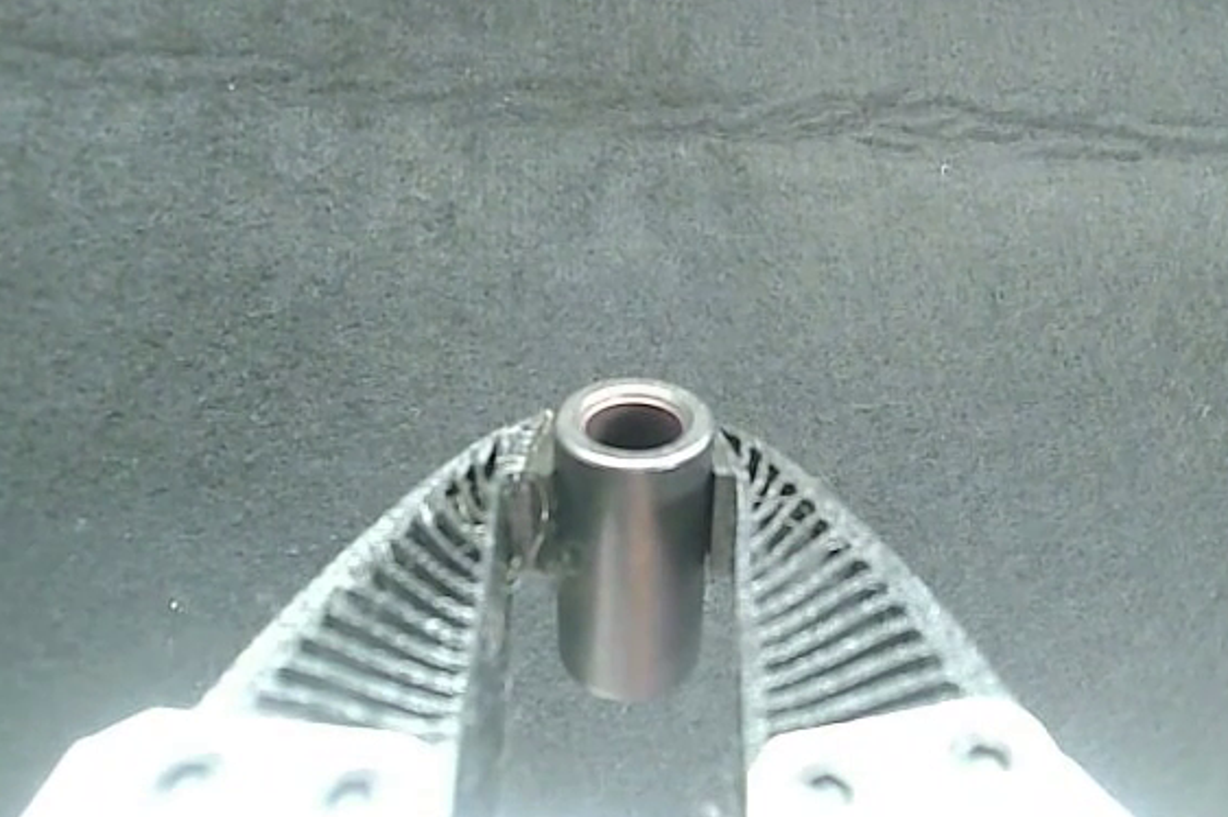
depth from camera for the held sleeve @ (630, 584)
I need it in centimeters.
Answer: 12.3
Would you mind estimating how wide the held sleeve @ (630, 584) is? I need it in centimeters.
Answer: 2.0
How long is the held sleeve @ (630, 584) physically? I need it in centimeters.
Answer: 4.3
